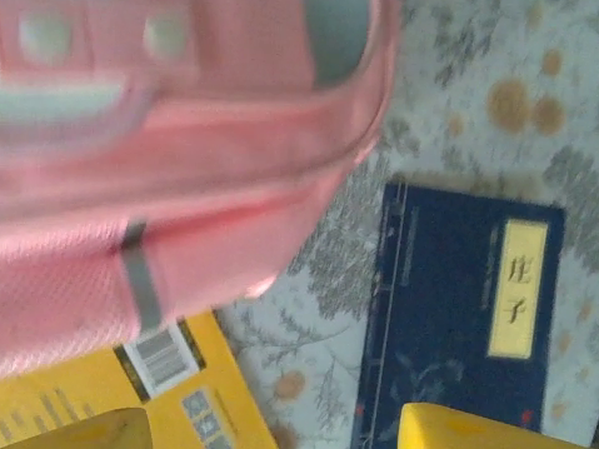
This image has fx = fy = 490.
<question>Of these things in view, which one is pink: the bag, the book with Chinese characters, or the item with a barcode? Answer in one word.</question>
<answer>Bag</answer>
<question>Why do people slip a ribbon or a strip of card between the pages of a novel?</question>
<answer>It marks where they stopped so they can easily pick up reading again later.</answer>
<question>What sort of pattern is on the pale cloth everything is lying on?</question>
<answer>grey plants and orange-brown spots</answer>
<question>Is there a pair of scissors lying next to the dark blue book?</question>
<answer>No, there are no scissors next to the dark blue book.</answer>
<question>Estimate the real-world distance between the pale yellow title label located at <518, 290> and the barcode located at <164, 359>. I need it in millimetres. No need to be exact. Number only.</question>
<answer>239</answer>
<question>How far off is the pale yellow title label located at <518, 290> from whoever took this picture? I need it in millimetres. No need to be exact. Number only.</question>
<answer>339</answer>
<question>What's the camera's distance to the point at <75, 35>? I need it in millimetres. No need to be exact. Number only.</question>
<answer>124</answer>
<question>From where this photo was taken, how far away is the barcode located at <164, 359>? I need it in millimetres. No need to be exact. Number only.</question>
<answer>249</answer>
